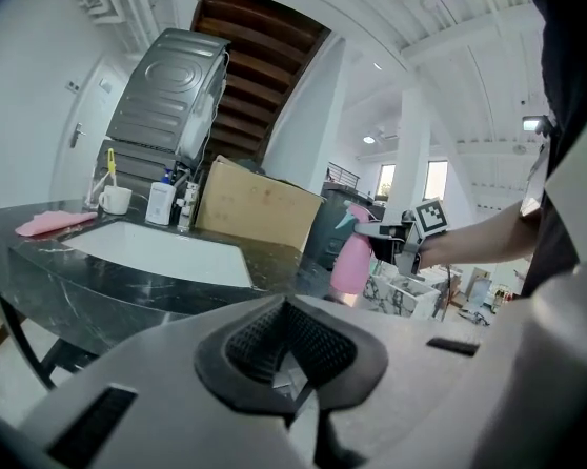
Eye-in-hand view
### For the spot at (x=251, y=141) and the point @ (x=350, y=260), whose distance to the camera is larger?
the spot at (x=251, y=141)

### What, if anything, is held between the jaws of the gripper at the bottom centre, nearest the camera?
Nothing that can be seen

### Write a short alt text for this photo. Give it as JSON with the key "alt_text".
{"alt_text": "Wide-angle view from a gripper of a dark marble-look table with a cloth, a mug, bottles and a cardboard box, while a person at the right holds out a second gripper beside a pink spray bottle."}

### Is distance camera to the spot at (x=361, y=113) smaller than 700 cm?
yep

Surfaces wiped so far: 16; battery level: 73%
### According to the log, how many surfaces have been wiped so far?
The log says 16 surfaces have been wiped so far.

### What's the z-distance of the spot at (x=292, y=128) from the camera?
about 150 cm

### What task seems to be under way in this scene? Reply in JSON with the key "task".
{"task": "handling a pink spray bottle with a hand-held gripper, perhaps to clean the table"}

### Which is the more distant of the spot at (x=146, y=289) and the spot at (x=251, y=96)?
the spot at (x=251, y=96)

